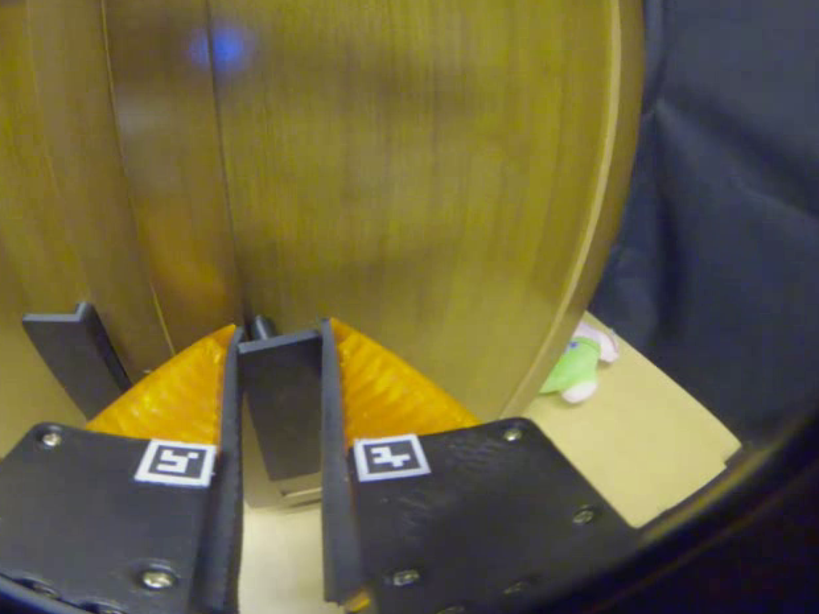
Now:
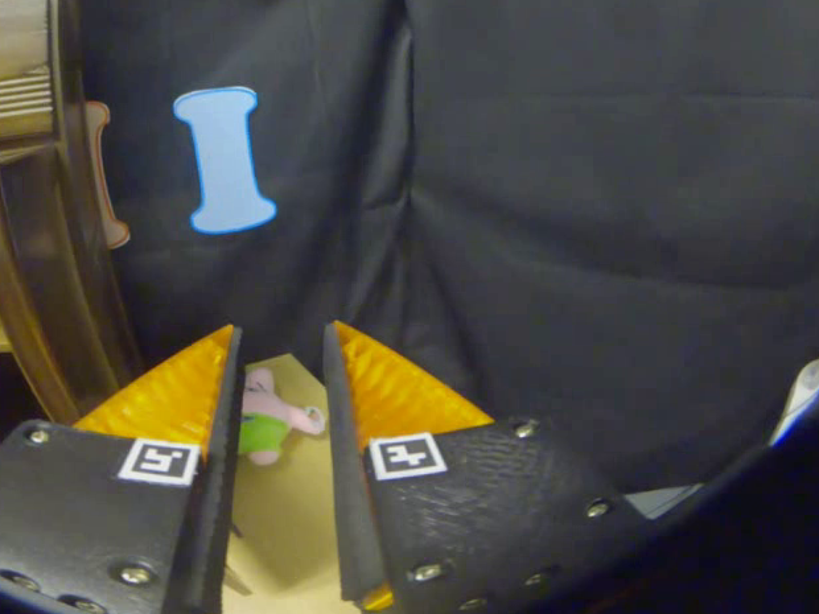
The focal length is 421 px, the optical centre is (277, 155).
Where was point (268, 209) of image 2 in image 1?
hidden
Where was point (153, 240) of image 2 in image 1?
hidden
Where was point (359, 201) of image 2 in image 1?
hidden
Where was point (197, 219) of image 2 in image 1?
hidden
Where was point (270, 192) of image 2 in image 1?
hidden
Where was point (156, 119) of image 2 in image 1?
hidden
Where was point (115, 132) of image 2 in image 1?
hidden
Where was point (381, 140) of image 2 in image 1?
hidden
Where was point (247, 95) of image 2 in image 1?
out of view
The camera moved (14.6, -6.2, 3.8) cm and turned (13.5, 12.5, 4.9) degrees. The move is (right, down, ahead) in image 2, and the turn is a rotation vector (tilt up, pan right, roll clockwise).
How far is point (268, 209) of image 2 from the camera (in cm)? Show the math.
In image 1: hidden, so can't triangulate
Depth: about 79.1 cm
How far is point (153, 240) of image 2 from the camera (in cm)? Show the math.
In image 1: hidden, so can't triangulate
Depth: about 71.7 cm
